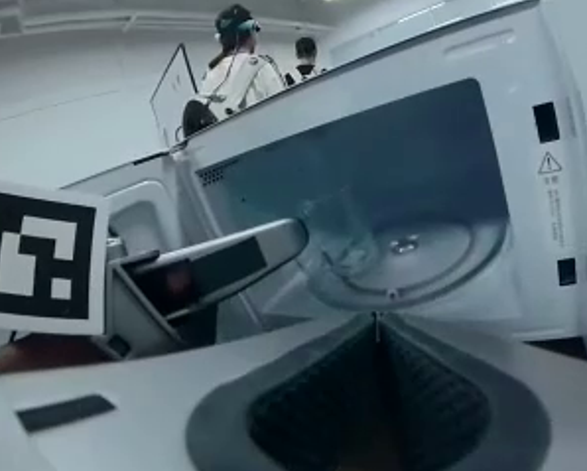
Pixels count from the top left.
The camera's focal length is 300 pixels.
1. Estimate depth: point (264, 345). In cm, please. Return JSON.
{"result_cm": 9.3}
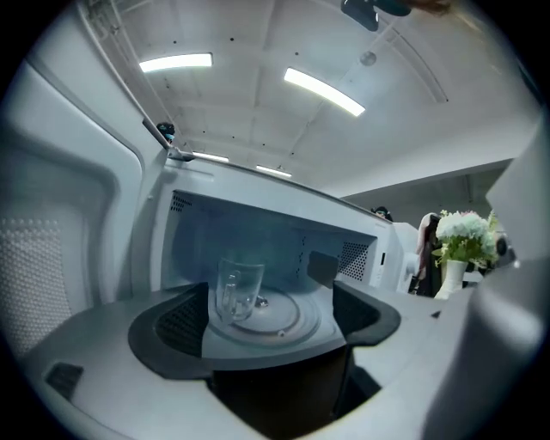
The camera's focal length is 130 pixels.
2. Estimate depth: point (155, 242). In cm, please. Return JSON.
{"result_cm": 8.4}
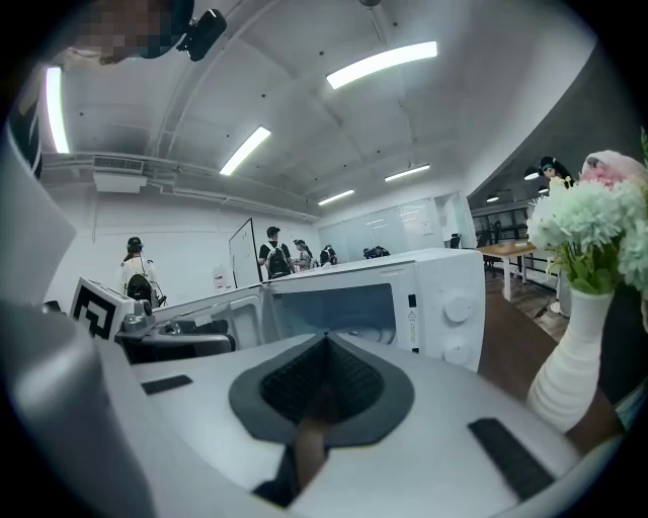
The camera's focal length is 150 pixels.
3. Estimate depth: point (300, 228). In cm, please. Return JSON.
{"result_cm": 528.9}
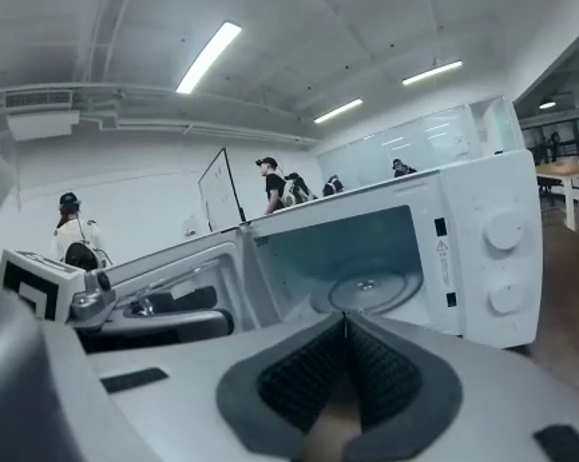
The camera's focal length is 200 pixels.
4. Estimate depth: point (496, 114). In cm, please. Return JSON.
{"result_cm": 248.8}
